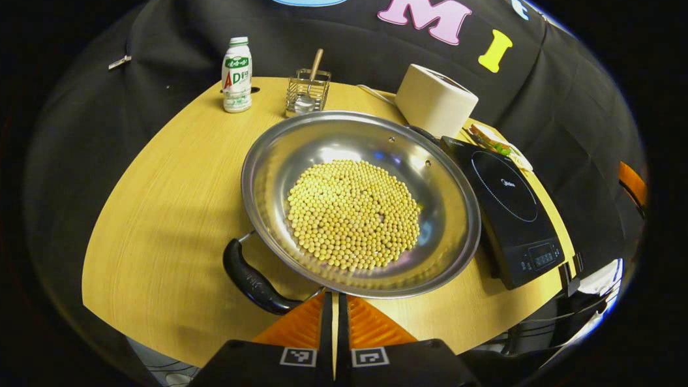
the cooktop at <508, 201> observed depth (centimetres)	29.5
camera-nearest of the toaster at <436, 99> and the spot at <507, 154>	toaster at <436, 99>
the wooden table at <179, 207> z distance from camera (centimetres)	20.6
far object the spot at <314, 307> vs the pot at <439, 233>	pot at <439, 233>
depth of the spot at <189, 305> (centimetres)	13.6
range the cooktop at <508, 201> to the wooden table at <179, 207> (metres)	0.515
